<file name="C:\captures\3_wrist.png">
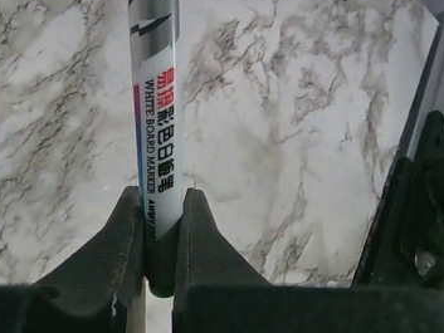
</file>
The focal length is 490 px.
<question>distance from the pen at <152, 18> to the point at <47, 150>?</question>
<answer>~21.7 cm</answer>
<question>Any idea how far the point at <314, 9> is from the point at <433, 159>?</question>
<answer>~19.8 cm</answer>
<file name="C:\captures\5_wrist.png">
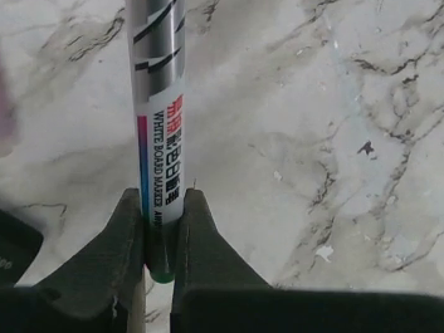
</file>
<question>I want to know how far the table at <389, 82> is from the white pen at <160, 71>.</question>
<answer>~12.6 cm</answer>
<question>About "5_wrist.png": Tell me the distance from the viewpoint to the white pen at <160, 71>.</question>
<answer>~9.2 cm</answer>
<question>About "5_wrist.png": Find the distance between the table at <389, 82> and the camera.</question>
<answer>~19.2 cm</answer>
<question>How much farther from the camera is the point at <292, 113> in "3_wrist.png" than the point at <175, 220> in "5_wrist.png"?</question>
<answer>31.0 cm</answer>
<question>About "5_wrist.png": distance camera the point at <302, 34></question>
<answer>~17.4 cm</answer>
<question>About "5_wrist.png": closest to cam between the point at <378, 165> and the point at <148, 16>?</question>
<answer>the point at <148, 16></answer>
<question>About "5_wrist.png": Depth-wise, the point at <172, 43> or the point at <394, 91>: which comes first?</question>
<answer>the point at <172, 43></answer>
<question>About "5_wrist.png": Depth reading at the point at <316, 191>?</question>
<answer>~19.9 cm</answer>
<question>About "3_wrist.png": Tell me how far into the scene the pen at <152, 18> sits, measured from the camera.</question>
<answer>~9.1 cm</answer>
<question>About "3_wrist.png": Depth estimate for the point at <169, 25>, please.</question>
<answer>~9.3 cm</answer>
